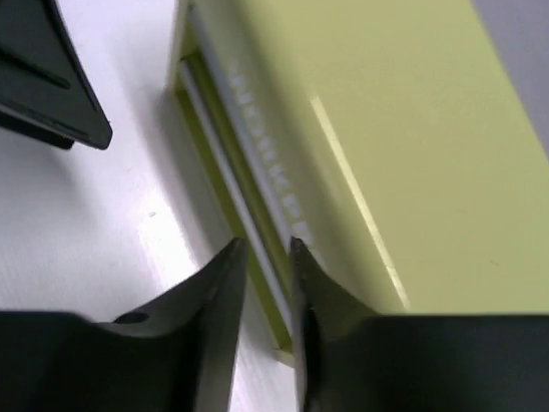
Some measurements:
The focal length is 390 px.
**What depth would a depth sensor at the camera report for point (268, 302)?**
around 34.0 cm

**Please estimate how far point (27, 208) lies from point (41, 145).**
around 5.4 cm

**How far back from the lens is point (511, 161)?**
around 20.7 cm

